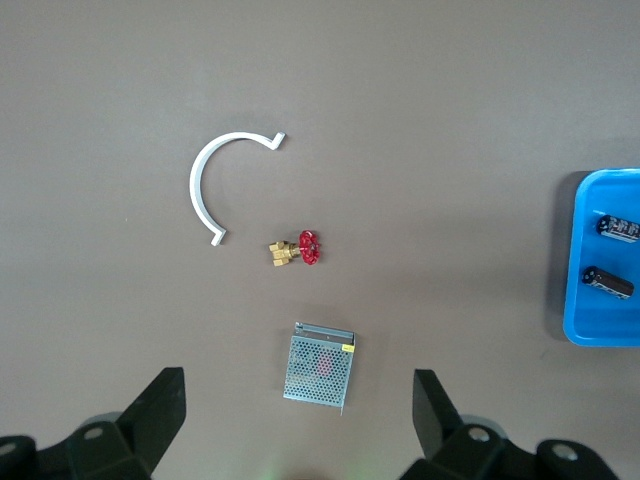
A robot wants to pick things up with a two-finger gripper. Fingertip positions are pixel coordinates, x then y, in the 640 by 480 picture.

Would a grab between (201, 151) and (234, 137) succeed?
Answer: No

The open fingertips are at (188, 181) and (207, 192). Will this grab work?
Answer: Yes

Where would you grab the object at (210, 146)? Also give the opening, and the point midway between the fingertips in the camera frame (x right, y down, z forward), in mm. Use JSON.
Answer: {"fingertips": [[195, 154], [212, 165]], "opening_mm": 30, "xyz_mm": [-182, -129, 590]}

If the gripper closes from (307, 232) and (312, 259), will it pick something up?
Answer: No

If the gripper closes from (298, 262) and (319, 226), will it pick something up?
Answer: Yes

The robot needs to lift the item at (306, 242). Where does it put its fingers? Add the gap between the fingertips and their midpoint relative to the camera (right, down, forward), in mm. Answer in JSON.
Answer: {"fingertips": [[295, 247], [324, 244]], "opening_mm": 43, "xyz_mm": [-20, 3, 593]}

